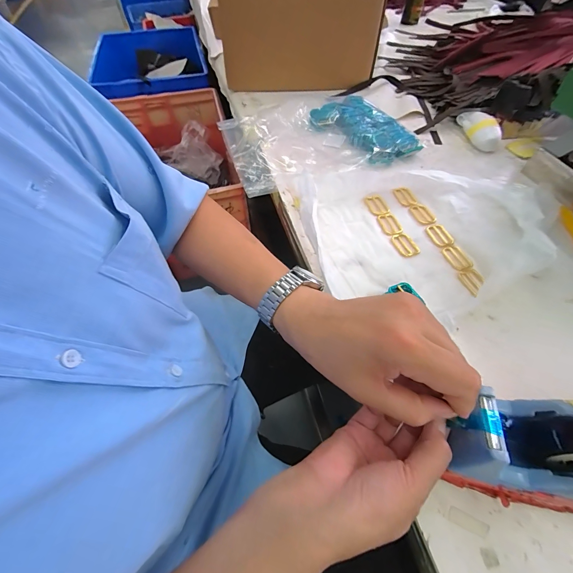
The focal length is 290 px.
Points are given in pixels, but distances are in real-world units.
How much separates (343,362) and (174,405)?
14.1 cm

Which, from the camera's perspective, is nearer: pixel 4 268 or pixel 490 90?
pixel 4 268

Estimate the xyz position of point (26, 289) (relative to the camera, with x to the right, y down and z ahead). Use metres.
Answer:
(-0.141, 0.002, 0.156)

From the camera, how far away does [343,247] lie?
1.458 ft

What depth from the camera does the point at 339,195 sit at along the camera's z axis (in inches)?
19.83

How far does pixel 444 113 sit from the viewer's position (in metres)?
0.676

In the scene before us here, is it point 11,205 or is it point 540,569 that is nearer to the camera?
point 11,205

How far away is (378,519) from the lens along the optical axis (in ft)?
0.615

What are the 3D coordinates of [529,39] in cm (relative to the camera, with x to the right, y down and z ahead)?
(60.8, -61.8, 72.0)

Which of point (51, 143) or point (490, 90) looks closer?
point (51, 143)

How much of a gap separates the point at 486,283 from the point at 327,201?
0.271m

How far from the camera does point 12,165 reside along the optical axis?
153mm

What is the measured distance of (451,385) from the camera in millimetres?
185

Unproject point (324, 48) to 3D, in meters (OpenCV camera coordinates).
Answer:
(0.093, -0.584, 0.706)

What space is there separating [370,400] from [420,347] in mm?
62

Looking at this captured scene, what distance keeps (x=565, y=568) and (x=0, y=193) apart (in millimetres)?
485

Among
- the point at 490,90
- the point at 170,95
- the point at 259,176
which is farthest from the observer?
the point at 170,95

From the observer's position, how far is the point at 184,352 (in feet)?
0.882

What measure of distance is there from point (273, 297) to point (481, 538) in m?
0.282

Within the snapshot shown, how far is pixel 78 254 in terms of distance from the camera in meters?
0.180

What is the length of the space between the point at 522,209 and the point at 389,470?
0.479 metres

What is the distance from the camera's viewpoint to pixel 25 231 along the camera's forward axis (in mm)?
156

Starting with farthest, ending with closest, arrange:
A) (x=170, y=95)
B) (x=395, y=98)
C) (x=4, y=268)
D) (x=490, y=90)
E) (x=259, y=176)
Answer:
(x=170, y=95), (x=395, y=98), (x=490, y=90), (x=259, y=176), (x=4, y=268)
